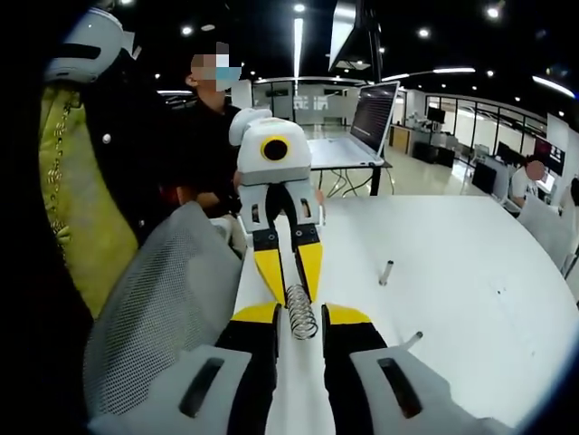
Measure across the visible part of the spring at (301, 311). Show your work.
Physical size ≈ 1.6 cm
Edges: (288, 316), (311, 308)
Size in pixels = √((311 − 288)² + (316 − 308)²) = 24 px
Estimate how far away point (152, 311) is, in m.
0.180
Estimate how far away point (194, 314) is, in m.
0.242
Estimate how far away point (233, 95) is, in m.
4.726
